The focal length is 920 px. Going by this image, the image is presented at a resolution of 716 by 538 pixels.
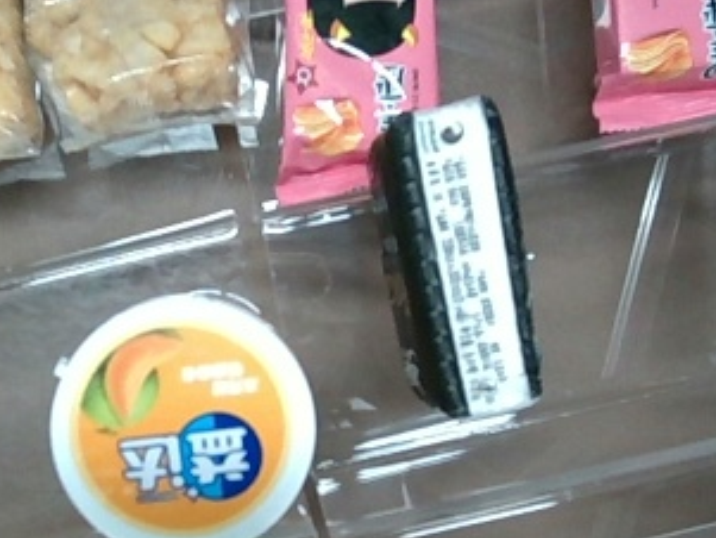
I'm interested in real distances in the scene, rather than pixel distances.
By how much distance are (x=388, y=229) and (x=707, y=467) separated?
0.21 metres

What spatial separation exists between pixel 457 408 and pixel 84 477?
0.09 metres

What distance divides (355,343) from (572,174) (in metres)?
0.11

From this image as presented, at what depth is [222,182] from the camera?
352 mm

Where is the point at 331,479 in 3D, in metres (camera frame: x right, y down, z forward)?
(-0.010, 0.082, 0.351)

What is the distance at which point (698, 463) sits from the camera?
368 mm

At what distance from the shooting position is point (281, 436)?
0.18 meters

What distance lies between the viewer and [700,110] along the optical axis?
1.052 feet

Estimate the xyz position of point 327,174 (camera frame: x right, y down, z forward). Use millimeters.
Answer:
(-11, -30, 308)

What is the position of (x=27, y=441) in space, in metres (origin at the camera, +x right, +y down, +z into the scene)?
(-0.127, 0.066, 0.339)

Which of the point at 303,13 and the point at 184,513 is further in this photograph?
the point at 303,13

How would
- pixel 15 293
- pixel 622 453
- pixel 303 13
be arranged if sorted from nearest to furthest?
pixel 303 13 → pixel 15 293 → pixel 622 453

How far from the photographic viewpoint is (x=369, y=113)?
297 millimetres

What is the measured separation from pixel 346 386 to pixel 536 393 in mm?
143

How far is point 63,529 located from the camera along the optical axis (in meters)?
0.34

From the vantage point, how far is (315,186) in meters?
0.31

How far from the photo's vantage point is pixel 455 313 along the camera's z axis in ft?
0.72

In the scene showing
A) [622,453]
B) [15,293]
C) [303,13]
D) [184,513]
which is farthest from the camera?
[622,453]

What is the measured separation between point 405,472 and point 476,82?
153 millimetres

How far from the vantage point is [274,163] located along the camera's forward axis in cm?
35.2

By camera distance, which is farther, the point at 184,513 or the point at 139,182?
the point at 139,182

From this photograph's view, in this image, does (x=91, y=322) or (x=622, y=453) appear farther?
(x=622, y=453)
